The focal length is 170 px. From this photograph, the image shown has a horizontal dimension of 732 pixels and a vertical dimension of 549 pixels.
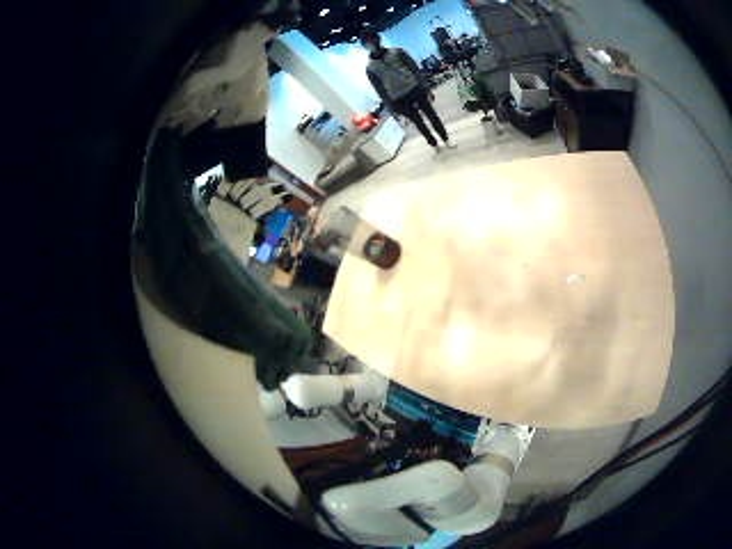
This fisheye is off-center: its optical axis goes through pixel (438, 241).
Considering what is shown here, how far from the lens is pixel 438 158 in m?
2.14

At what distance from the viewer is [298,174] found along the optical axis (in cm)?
325.2

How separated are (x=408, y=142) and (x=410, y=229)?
2878mm

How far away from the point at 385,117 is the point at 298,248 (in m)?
2.88

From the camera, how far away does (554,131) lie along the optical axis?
142.0 cm

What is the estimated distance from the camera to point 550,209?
16.43 inches

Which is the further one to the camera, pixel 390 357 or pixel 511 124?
pixel 511 124

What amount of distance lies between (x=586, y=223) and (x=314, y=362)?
1.91 metres

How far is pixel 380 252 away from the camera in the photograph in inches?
21.29

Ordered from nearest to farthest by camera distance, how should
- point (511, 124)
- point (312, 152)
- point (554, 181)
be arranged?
point (554, 181) < point (511, 124) < point (312, 152)

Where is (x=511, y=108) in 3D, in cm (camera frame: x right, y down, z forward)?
(77.1, -143.4, 146.1)

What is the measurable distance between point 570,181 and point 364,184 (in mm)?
3219

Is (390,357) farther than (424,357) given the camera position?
Yes

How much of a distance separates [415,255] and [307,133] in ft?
15.93

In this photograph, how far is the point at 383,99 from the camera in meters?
1.49

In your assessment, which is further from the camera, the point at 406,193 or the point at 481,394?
the point at 406,193

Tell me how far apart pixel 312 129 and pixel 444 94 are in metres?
3.19

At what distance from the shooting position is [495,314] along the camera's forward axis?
0.38 m

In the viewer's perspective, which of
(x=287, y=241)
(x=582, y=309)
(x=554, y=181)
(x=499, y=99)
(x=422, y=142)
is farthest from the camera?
(x=422, y=142)

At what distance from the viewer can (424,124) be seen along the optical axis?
1.83 metres

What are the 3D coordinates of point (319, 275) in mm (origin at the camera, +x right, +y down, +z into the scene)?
(-1564, 438, 1919)

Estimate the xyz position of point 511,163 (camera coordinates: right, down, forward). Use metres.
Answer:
(0.257, -0.281, 0.554)

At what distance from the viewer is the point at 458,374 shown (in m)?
0.35
